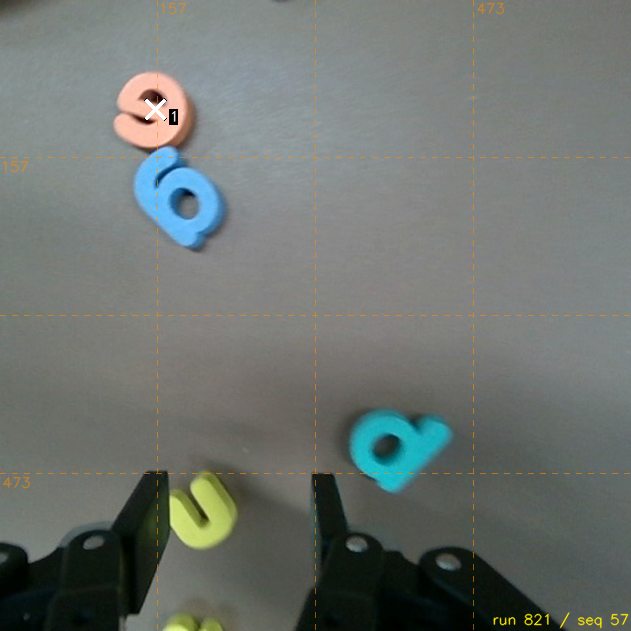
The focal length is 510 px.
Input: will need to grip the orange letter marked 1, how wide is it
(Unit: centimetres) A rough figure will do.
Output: 3 cm.
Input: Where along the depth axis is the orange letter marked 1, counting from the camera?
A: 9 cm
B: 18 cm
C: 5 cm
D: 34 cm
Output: B: 18 cm
